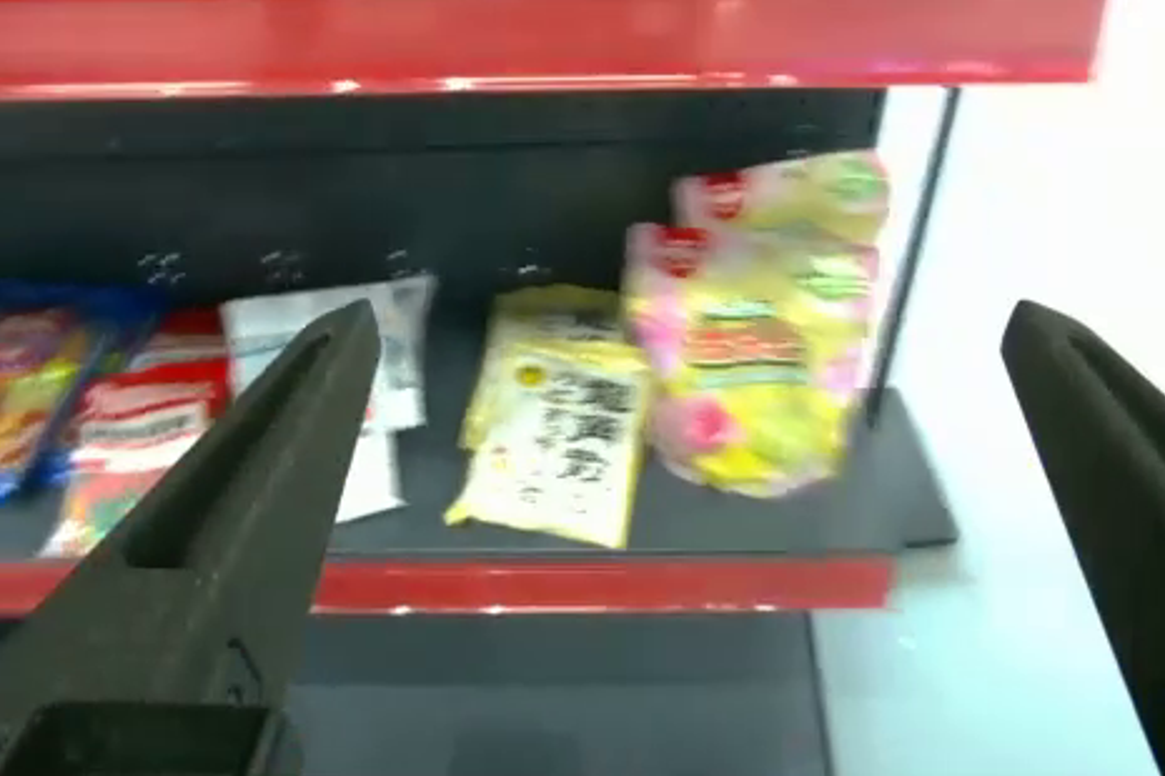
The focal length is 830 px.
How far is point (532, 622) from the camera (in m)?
1.014
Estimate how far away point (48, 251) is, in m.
0.782
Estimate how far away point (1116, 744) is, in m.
1.045
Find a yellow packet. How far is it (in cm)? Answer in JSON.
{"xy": [552, 484], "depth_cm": 63.4}
